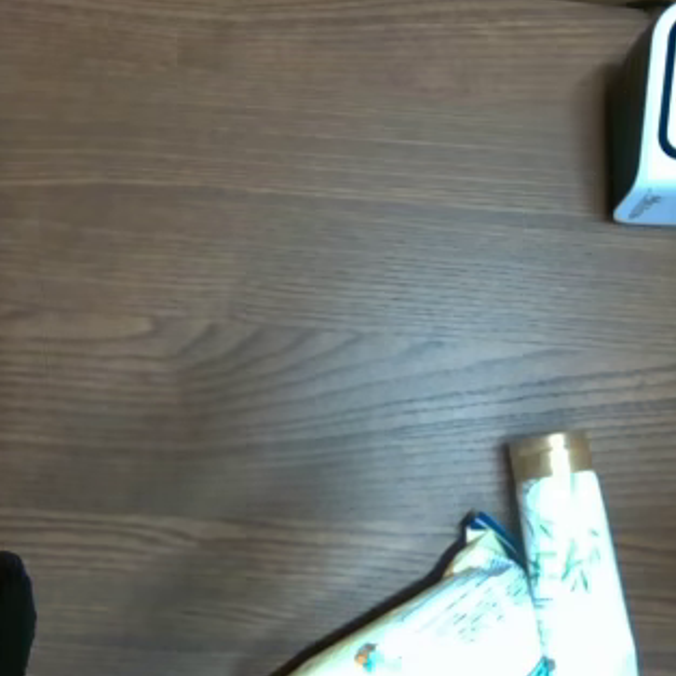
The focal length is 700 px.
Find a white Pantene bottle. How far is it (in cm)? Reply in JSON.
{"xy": [569, 547], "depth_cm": 40.6}
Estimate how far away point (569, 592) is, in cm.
40.2
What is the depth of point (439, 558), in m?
0.446
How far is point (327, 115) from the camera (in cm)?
47.6
